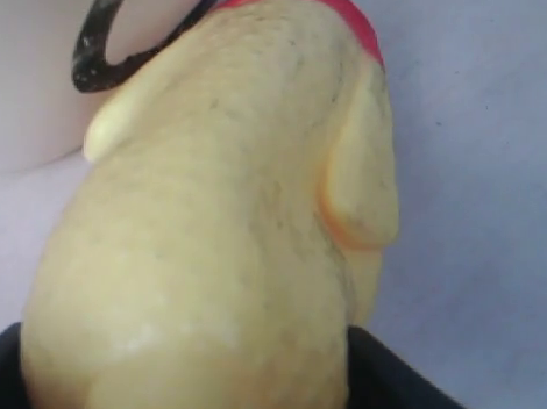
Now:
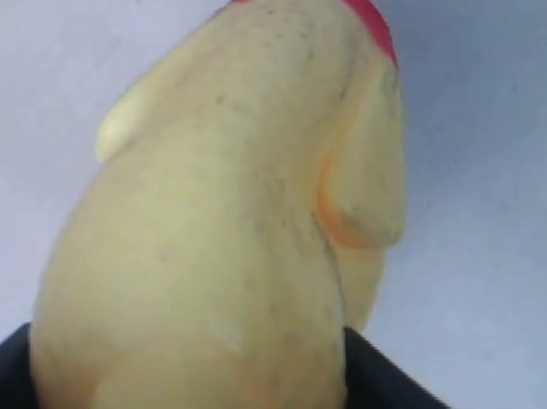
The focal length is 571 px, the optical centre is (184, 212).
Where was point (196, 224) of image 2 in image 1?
moved
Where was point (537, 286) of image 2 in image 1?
out of view
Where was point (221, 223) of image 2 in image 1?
moved
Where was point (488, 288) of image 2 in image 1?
out of view
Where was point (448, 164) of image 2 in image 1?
out of view
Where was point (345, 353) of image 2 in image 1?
on the gripper
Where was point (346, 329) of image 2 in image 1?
on the gripper
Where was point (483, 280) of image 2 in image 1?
out of view
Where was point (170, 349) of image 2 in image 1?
moved
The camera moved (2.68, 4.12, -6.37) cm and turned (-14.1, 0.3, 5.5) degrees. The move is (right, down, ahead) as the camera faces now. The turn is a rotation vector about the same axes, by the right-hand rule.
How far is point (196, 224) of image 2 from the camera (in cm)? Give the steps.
Same point in image 1: it moved, so can't triangulate
Estimated depth ≈ 8.4 cm
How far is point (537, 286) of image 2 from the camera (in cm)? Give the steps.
Same point in image 1: out of view, so can't triangulate
Estimated depth ≈ 22.8 cm
